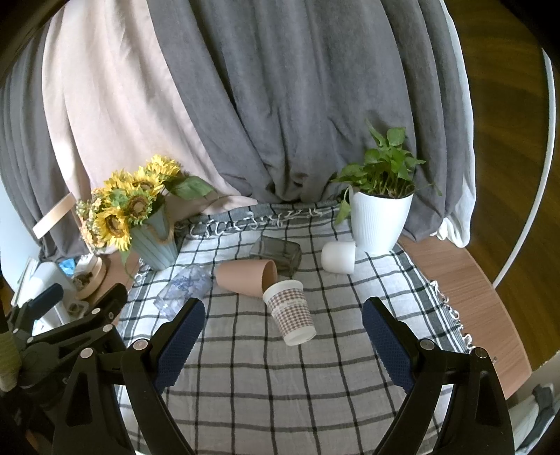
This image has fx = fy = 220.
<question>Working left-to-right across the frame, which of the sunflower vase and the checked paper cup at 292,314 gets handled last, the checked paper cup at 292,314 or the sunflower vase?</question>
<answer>the checked paper cup</answer>
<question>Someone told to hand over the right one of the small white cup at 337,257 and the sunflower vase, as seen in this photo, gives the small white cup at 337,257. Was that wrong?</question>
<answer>no</answer>
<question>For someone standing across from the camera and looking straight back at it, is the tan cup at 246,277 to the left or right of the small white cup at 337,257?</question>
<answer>right</answer>
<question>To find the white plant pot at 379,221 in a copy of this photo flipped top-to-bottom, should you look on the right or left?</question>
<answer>right</answer>
